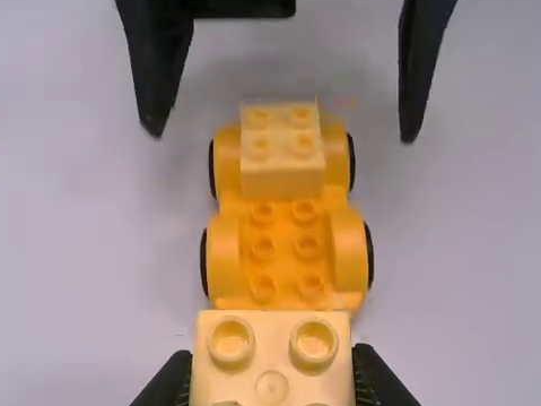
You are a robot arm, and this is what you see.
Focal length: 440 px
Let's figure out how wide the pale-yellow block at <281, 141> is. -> approx. 3.1 centimeters
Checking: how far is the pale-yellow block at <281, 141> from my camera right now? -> approx. 16.9 centimeters
